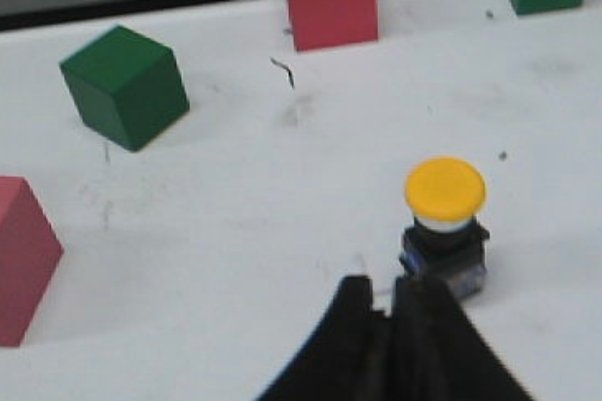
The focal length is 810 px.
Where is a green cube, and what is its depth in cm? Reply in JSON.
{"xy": [124, 80], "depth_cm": 46.9}
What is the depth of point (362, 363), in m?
0.09
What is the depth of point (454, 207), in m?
0.36
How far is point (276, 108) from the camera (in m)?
0.52
